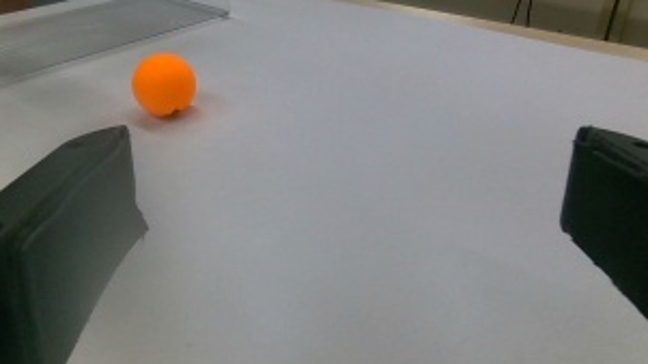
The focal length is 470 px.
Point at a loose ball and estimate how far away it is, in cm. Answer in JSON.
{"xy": [164, 85], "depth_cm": 28.4}
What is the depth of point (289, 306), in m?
0.174
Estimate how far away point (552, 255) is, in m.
0.192
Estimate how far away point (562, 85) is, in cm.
33.3
